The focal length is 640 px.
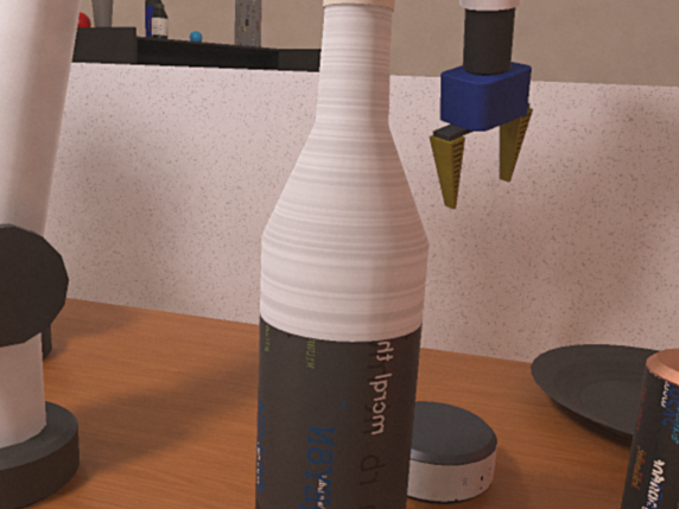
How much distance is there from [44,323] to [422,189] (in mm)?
692

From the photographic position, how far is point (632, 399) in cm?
57.3

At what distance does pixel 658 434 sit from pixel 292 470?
172 mm

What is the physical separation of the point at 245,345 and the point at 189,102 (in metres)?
0.538

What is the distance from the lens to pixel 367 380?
268 millimetres

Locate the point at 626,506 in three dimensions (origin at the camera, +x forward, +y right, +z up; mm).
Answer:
(320, 145, -127)

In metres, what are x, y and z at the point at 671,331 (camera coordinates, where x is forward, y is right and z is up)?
(0.928, 0.484, -0.113)

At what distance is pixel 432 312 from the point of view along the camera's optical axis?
1.014 m

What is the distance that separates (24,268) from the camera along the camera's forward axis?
0.359 meters

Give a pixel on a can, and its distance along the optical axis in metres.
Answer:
(450, 455), 0.401 metres

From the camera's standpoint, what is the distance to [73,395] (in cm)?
53.1

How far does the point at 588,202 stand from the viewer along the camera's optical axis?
0.923 m

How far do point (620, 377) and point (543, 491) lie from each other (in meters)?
0.236

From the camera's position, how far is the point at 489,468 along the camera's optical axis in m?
0.415

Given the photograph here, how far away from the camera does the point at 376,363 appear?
268mm
